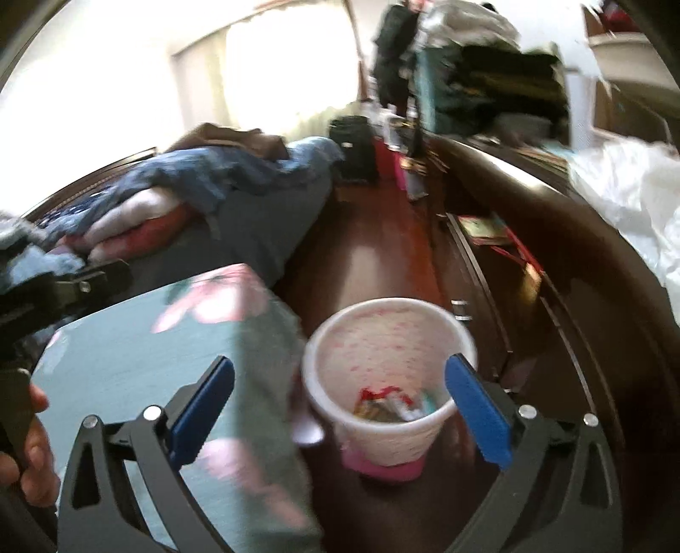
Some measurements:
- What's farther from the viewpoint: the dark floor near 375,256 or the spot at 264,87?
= spot at 264,87
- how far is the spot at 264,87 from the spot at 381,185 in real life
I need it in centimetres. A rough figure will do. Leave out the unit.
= 185
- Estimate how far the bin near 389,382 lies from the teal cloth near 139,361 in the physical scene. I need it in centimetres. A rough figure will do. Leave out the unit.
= 45
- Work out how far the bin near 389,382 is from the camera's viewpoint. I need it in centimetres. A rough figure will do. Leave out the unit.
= 51
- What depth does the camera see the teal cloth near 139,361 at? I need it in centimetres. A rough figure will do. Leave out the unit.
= 25
